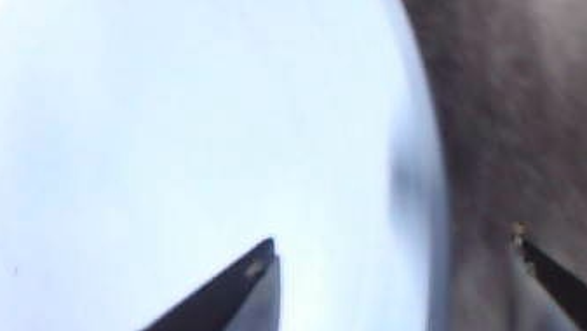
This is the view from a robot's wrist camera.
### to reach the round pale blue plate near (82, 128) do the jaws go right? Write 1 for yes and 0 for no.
0

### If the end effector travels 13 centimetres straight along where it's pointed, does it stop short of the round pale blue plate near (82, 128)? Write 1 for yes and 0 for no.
0

